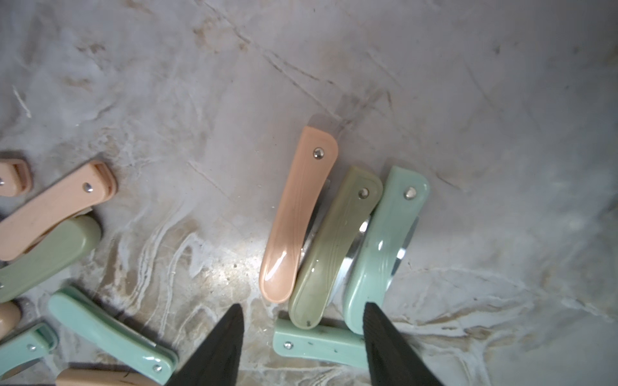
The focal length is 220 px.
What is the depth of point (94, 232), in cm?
13.5
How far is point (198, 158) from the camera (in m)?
0.127
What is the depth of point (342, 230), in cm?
11.9
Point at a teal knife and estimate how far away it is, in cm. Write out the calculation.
Pixel: (71, 307)
Edge pixels: (102, 349), (119, 322)
Size in pixels = √((119 - 102)² + (349 - 322)²) = 32 px
Real size ≈ 2.1 cm
Depth = focal length · real size / size in pixels = 220 · 2.1 / 32 = 14.4 cm
